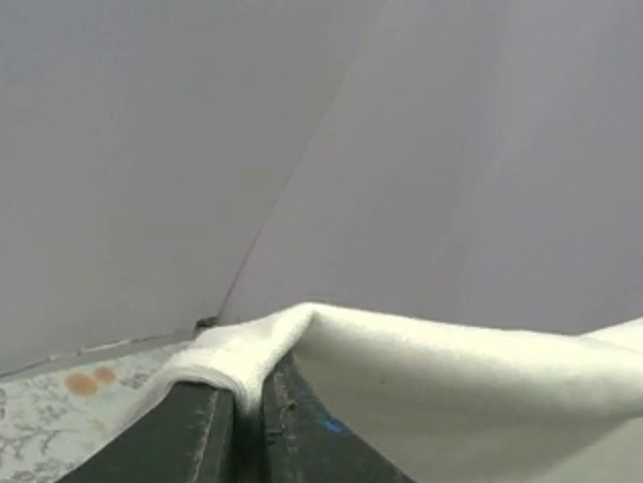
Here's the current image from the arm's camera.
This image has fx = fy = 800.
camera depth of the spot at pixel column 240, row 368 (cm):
12.0
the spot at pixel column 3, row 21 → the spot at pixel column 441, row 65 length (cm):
50.9
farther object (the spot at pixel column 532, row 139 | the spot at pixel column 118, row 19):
spot at pixel column 532, row 139
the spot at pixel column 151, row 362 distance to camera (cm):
107.1
